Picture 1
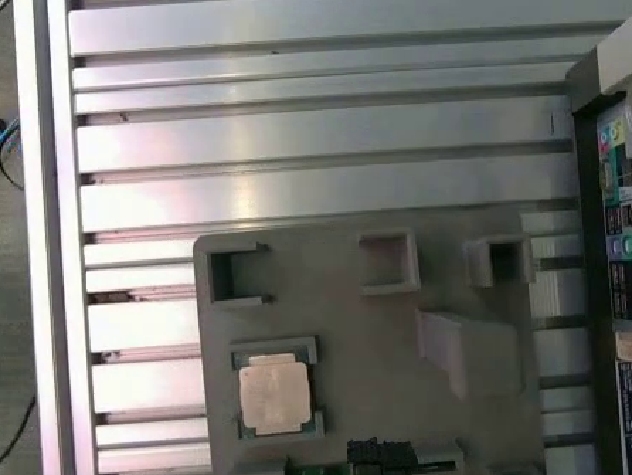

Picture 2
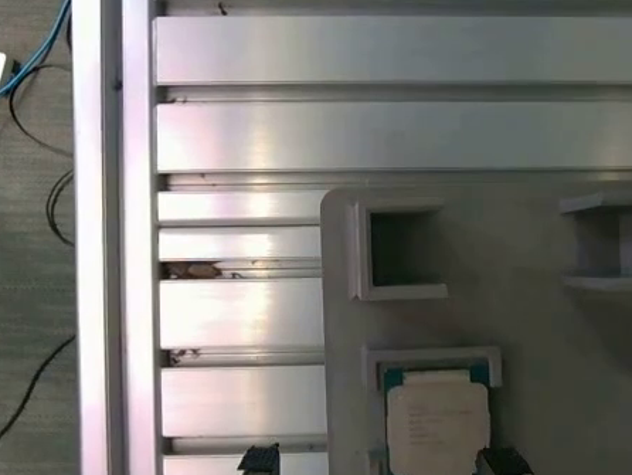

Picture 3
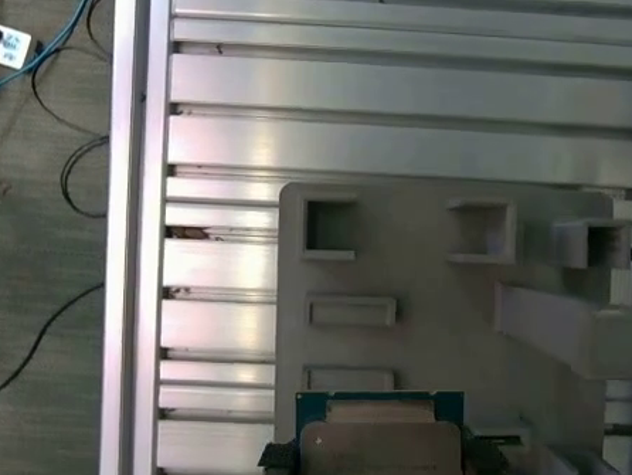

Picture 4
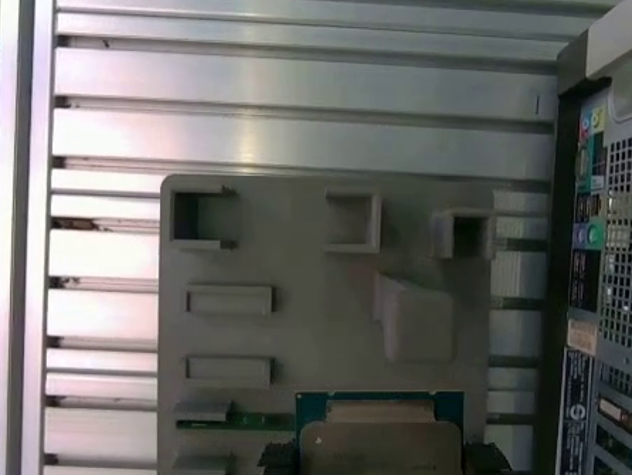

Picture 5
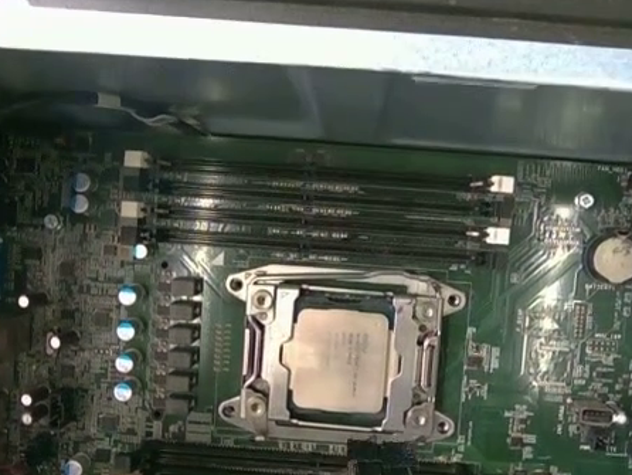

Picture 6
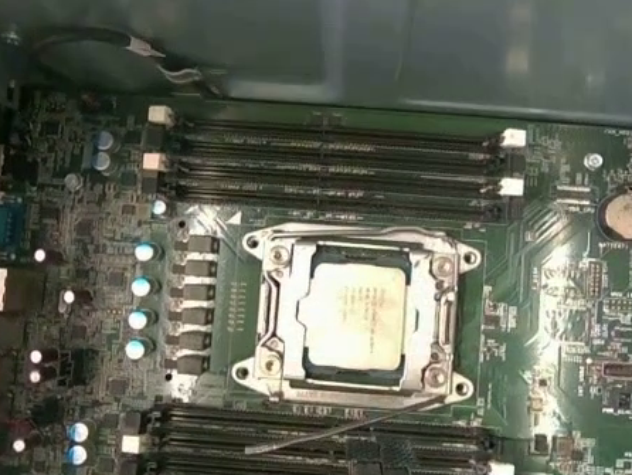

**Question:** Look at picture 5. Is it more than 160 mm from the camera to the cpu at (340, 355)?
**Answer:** yes

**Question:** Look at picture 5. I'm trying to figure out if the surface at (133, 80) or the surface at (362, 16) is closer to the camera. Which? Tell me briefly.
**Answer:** It's the surface at (362, 16).

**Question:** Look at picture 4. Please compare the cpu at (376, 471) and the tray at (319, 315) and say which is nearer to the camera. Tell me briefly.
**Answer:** The cpu is closer.

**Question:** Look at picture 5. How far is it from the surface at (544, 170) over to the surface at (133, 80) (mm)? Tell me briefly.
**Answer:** It comes to 168 mm.

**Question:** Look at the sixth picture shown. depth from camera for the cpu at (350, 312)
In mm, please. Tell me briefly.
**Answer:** About 236 mm.

